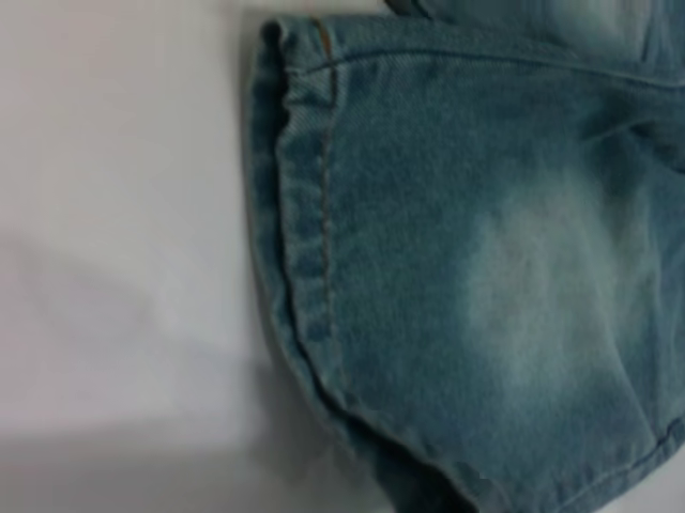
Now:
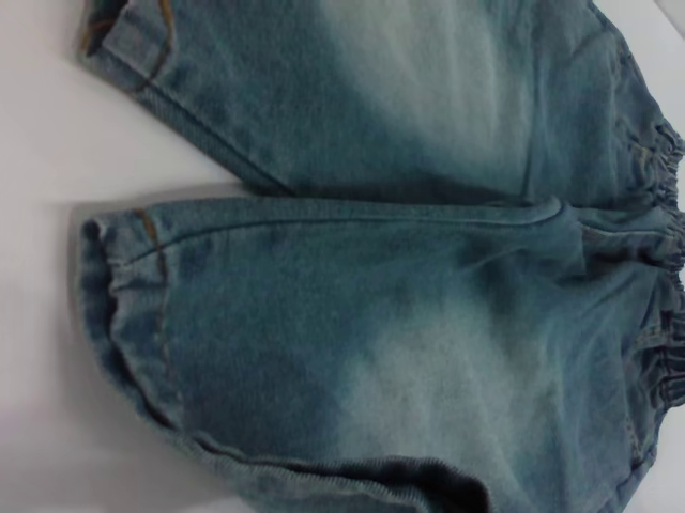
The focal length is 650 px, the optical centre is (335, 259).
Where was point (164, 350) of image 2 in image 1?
[325, 175]
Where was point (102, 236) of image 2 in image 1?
[283, 40]
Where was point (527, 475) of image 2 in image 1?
[626, 359]
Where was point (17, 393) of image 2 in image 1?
[203, 191]
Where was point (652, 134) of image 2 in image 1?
out of view
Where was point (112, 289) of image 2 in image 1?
[287, 100]
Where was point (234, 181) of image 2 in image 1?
[386, 12]
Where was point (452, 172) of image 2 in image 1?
[576, 41]
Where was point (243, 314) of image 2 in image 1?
[391, 151]
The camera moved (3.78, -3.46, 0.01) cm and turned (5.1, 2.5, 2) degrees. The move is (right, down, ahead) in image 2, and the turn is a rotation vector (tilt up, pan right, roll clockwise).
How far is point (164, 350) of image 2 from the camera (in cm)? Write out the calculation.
Match in image 1: (325, 175)
Lens distortion: small
Without the rotation = (325, 175) rotated by (-5.1, -2.5, -2) degrees = (295, 234)
Shift in x = 295 - 164 = 131 px
Pixels from centre = 295 - 335 = -40 px
Depth = (focal length * move right - pixels from centre * move ahead) / shift = (650 * 3.78 - (-40) * 0.01) / 131 = (2457 - (-0.4)) / 131 = 2457.4 / 131 = 18.8 cm
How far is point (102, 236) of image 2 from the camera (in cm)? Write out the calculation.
Match in image 1: (283, 40)
Lens distortion: small
Without the rotation = (283, 40) rotated by (-5.1, -2.5, -2) degrees = (250, 104)
Shift in x = 250 - 102 = 148 px
Pixels from centre = 250 - 335 = -85 px
Depth = (focal length * move right - pixels from centre * move ahead) / shift = (650 * 3.78 - (-85) * 0.01) / 148 = (2457 - (-0.85)) / 148 = 2457.85 / 148 = 16.6 cm
